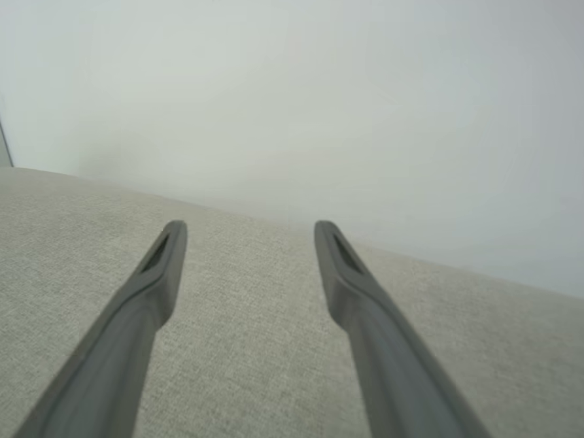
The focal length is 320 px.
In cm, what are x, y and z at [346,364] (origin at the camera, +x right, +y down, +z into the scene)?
(3.1, 8.4, 19.2)

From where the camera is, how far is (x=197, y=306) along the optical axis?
0.22 meters

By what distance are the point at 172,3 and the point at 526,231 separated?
60.1 centimetres

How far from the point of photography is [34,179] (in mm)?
445

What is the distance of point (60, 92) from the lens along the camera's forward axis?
623 millimetres

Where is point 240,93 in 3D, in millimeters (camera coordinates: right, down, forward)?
(-81, -199, 490)

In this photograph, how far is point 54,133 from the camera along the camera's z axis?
67.7 cm

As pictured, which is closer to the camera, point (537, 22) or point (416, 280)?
point (416, 280)

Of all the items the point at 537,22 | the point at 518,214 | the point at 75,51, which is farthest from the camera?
the point at 75,51

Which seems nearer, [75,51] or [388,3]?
[388,3]

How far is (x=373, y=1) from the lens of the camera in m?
0.39

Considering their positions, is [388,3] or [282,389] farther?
[388,3]

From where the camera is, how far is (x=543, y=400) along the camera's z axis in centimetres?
18.9

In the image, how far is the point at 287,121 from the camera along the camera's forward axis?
0.48 meters

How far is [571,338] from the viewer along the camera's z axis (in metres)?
0.24

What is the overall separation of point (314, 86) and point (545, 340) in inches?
14.68

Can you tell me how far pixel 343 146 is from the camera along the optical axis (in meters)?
0.47

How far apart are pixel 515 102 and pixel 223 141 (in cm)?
39.6

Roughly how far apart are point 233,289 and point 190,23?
1.461 feet

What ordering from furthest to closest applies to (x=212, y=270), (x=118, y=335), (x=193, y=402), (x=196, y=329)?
(x=212, y=270) > (x=196, y=329) > (x=193, y=402) > (x=118, y=335)

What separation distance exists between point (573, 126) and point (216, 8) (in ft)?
1.57

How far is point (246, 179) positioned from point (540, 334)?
41.9 centimetres

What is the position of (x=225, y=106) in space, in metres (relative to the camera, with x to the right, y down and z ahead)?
(-0.108, -0.185, 0.506)
